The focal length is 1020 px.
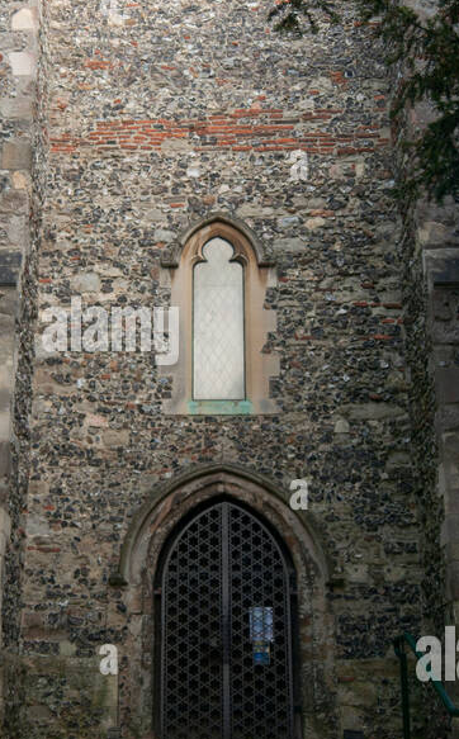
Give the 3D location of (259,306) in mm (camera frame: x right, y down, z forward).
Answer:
(316, -706, 11557)

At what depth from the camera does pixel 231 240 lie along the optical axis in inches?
467

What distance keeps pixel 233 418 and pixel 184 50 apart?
4.64 metres

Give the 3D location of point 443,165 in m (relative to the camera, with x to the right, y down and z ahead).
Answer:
(1.37, -1.32, 6.87)

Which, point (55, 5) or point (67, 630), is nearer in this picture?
point (67, 630)

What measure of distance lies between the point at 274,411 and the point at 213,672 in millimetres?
2828

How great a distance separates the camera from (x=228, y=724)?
33.6 feet

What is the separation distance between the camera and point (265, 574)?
1083 centimetres

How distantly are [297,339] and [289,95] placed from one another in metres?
3.02

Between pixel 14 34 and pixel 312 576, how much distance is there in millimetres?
6746

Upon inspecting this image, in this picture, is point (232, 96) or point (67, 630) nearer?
point (67, 630)

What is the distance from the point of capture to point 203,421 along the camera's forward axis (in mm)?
11151

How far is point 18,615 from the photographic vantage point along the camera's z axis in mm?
10144

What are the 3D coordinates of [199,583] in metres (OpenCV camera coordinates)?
(-0.32, 2.26, 10.77)

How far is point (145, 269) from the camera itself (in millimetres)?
11625

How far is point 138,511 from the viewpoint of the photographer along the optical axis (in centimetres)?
1070

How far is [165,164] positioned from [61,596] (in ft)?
16.8

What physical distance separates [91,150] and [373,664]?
656 cm

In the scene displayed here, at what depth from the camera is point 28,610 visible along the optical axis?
1034cm

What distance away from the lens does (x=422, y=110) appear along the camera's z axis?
11.3 meters
